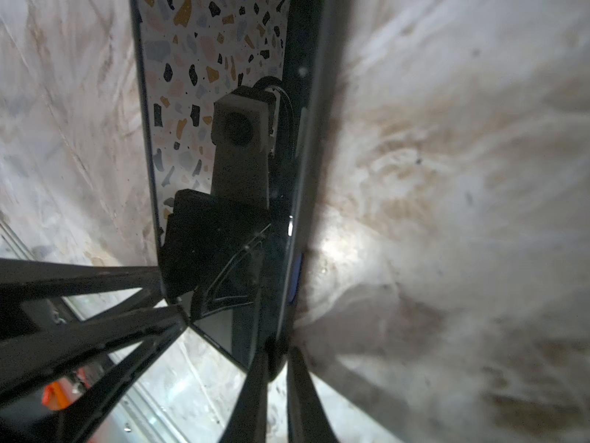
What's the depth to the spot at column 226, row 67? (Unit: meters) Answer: 0.074 m
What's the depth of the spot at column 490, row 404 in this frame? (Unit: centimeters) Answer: 6.7 cm
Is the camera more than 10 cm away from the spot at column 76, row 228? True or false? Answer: True
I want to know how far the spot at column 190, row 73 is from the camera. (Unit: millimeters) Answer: 81 mm
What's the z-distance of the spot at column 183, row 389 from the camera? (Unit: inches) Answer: 6.6 in
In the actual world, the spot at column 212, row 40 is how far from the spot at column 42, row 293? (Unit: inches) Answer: 4.7 in
